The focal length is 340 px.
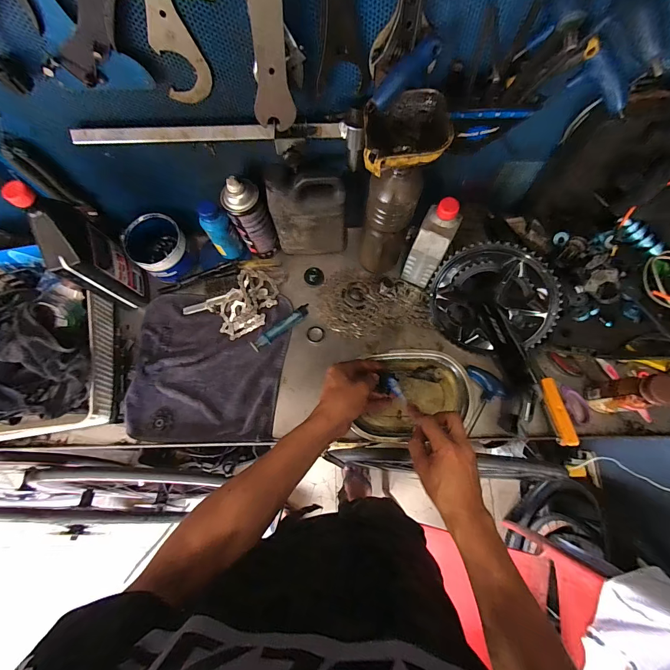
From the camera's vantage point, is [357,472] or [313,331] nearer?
[313,331]

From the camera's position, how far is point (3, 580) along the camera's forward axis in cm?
147.3

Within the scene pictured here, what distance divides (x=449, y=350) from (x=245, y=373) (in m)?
0.375

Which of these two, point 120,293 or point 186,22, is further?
point 120,293

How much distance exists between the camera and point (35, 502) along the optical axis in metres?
1.064

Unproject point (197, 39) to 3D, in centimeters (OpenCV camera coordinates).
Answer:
(-15.3, -32.8, 37.5)

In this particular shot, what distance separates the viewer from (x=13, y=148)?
0.489 metres

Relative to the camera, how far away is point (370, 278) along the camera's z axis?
65.0 cm

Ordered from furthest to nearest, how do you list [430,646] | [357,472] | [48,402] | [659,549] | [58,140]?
[357,472] → [659,549] → [48,402] → [58,140] → [430,646]

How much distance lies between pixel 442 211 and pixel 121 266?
0.551m

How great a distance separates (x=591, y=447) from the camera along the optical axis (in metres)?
1.015

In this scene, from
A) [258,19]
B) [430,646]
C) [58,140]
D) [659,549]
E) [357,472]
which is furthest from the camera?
[357,472]

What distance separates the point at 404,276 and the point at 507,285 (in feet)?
0.581

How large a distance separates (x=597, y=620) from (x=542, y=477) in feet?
1.708

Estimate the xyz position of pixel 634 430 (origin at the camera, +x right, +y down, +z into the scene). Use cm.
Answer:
(49.9, 15.9, 56.1)

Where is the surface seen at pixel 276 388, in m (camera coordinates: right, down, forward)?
(-0.104, 0.096, 0.597)

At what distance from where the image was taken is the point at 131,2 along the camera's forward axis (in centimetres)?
33.5

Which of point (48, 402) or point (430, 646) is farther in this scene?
point (48, 402)

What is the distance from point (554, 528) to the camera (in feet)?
3.498

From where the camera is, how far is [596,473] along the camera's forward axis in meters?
1.009

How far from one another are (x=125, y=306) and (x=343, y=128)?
510mm

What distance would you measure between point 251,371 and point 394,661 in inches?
17.64

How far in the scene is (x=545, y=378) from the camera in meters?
0.577
